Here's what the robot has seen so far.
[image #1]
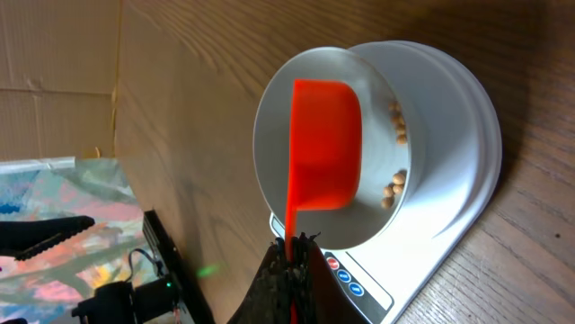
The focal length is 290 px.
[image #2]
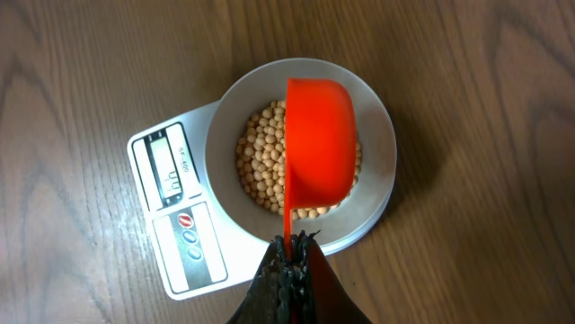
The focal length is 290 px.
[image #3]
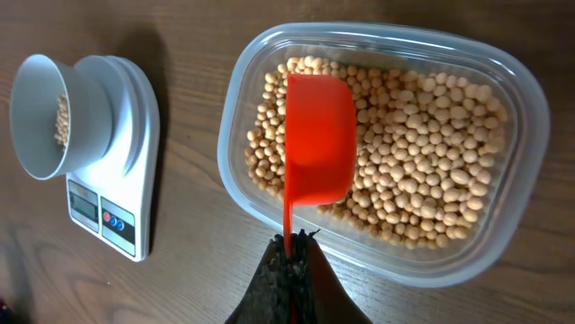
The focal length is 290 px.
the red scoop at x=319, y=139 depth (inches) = 4.3
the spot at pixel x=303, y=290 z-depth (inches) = 2.6
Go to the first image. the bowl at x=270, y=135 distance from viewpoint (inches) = 8.6
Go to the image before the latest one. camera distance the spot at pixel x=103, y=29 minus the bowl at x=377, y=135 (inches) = 4.2
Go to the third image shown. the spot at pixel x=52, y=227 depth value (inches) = 17.7
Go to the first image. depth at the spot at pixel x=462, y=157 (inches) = 6.1
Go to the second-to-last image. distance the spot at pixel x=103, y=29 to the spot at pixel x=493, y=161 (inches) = 15.4
